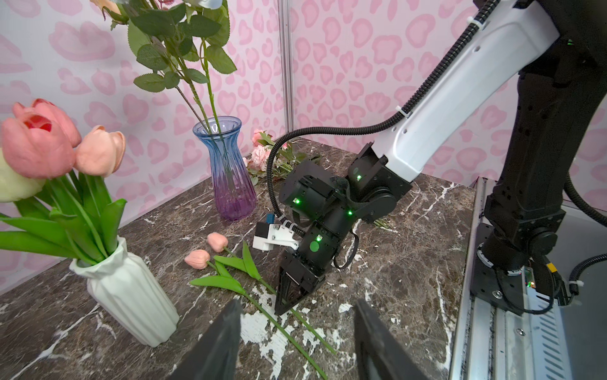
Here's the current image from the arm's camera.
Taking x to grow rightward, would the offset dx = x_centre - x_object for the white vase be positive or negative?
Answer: Positive.
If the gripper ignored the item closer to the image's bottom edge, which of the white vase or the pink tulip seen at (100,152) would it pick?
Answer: The pink tulip.
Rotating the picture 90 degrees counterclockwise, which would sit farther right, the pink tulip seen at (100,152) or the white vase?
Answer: The white vase.
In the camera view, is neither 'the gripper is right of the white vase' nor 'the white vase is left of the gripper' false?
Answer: Yes.
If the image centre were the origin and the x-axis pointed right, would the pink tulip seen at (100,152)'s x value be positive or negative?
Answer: Negative.
